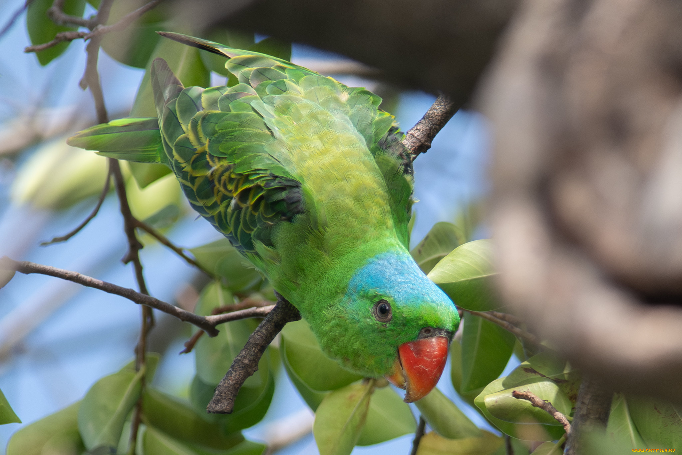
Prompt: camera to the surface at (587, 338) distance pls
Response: It's roughly 7.0 inches from the lens.

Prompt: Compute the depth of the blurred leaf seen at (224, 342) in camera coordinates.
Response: Maybe 15.9 inches.

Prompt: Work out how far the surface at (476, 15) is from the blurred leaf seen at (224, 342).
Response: About 9.2 inches apart.

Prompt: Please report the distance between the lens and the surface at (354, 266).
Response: Estimated at 15.2 inches.

